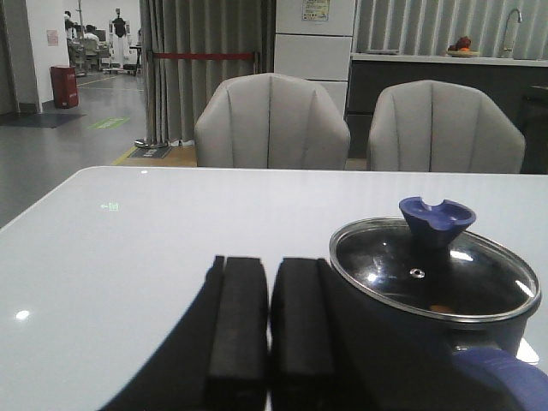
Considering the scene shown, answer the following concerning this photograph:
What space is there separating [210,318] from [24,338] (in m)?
0.38

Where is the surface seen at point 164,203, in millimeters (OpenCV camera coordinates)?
(-182, 28, 696)

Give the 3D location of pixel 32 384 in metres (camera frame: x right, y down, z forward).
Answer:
(-0.190, 0.156, 0.332)

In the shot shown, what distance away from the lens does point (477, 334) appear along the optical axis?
11.42 inches

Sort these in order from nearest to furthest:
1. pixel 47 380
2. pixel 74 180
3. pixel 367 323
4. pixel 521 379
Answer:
pixel 367 323 → pixel 521 379 → pixel 47 380 → pixel 74 180

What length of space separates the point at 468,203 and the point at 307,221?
1.027 ft

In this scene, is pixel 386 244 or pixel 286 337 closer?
pixel 286 337

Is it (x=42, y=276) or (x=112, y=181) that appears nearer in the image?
(x=42, y=276)

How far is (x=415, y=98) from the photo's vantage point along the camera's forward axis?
133.8 cm

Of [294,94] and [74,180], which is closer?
[74,180]

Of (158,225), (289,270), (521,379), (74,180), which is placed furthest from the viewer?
(74,180)

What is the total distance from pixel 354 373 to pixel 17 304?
1.500 ft

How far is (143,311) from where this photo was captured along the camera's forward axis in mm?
426

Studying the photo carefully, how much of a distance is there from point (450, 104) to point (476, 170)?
225 millimetres

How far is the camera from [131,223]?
2.024 feet

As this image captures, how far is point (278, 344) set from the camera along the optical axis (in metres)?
0.09

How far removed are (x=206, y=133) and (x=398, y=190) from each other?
0.63m

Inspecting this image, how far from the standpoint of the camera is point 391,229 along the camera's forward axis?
1.353 ft

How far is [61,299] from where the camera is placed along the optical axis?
1.438 feet

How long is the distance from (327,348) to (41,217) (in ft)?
2.10

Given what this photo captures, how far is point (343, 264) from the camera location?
0.36 m

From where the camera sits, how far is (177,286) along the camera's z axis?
470 millimetres

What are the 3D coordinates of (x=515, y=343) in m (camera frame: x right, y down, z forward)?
(0.174, 0.114, 0.307)
